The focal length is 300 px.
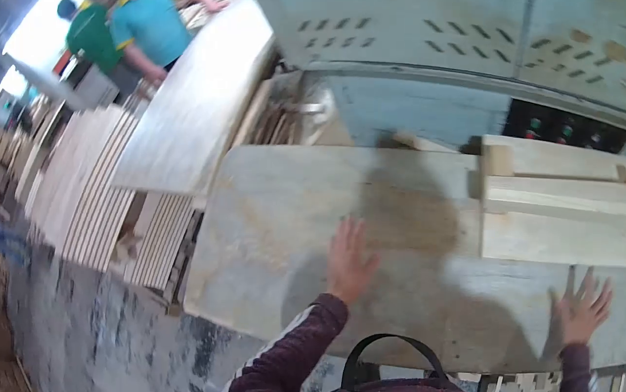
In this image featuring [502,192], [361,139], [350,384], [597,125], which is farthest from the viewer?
[361,139]

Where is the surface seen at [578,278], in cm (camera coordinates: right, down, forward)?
(54.1, 17.2, 42.3)

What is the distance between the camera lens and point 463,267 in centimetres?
53.2

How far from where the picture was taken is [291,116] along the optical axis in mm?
1702

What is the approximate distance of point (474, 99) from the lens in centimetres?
62.1

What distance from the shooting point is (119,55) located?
2.532 m

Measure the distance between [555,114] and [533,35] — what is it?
0.985 ft

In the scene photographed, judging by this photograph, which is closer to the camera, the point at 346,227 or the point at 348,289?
the point at 348,289

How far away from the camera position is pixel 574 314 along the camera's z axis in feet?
1.192

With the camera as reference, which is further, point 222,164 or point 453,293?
point 222,164

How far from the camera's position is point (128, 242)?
1374 millimetres

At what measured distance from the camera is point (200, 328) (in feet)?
5.210

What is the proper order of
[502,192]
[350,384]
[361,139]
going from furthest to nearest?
1. [361,139]
2. [502,192]
3. [350,384]

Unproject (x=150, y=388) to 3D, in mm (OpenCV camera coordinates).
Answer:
(-1255, 1348, 1623)

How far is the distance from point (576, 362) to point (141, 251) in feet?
5.836

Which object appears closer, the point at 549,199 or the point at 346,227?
the point at 549,199

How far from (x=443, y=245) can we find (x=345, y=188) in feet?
0.825

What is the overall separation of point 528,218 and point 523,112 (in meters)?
0.278

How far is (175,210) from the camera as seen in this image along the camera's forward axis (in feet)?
5.214

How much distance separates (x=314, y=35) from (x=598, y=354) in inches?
36.88

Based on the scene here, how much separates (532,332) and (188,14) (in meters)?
3.811

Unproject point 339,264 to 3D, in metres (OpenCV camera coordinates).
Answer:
(0.046, 0.123, 0.533)

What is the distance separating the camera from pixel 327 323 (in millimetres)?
435
